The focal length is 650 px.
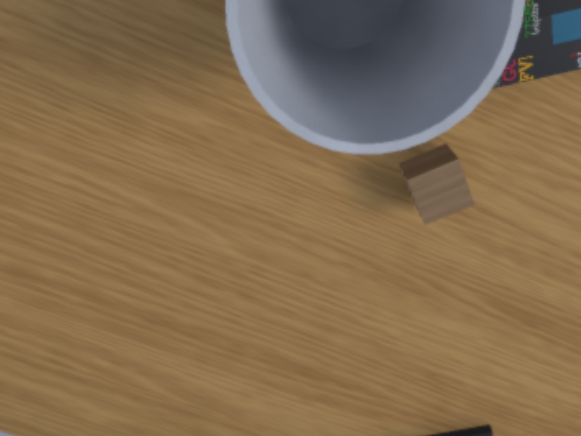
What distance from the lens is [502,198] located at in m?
0.29

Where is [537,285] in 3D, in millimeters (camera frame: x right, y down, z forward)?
(117, 32, 310)

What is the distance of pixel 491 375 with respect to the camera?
330 mm

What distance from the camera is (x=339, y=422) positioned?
341mm

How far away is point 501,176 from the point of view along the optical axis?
289 millimetres

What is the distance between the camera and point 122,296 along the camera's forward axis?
31.0cm

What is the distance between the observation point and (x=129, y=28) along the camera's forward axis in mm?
263

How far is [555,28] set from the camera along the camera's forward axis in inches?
9.94

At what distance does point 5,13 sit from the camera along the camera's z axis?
0.26m

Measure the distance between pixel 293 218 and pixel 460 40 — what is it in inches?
4.77

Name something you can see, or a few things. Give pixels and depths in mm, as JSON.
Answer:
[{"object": "block", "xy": [436, 183], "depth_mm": 266}, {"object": "cup", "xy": [372, 30], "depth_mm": 260}]

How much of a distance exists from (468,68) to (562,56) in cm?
9.2

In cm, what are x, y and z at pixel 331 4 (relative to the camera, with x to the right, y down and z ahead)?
(1.6, -8.2, 25.6)
